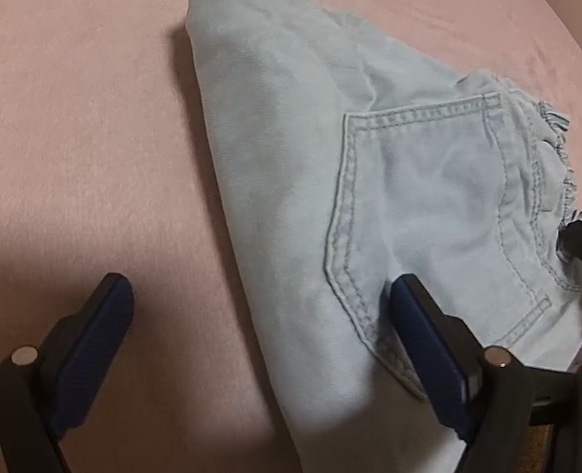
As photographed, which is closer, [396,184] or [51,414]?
[51,414]

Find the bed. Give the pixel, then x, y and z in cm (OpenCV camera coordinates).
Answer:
(20, 54), at (-11.3, -7.2, 11.4)

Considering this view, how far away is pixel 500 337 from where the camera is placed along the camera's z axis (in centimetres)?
14.9

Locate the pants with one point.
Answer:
(327, 177)

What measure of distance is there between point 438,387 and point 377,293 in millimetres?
39

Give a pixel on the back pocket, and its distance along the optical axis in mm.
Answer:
(438, 208), 138 mm

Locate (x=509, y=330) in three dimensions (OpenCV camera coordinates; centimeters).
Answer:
(10.2, 4.8, 15.3)

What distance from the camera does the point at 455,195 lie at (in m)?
0.142

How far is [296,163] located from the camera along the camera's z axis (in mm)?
111

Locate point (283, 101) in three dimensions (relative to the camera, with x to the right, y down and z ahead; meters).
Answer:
(-0.002, -0.042, 0.113)

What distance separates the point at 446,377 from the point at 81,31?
0.184m

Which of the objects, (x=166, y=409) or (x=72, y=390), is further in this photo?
(x=166, y=409)

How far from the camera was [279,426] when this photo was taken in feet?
0.374

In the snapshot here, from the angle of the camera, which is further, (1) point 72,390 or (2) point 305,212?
(2) point 305,212

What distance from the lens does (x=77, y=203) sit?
109 millimetres

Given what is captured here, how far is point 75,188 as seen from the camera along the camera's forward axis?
110 mm

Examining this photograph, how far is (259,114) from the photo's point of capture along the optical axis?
11.4cm

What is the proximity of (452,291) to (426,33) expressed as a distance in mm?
214

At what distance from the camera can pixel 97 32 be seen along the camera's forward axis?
13.3cm

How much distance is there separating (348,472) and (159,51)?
0.579 feet
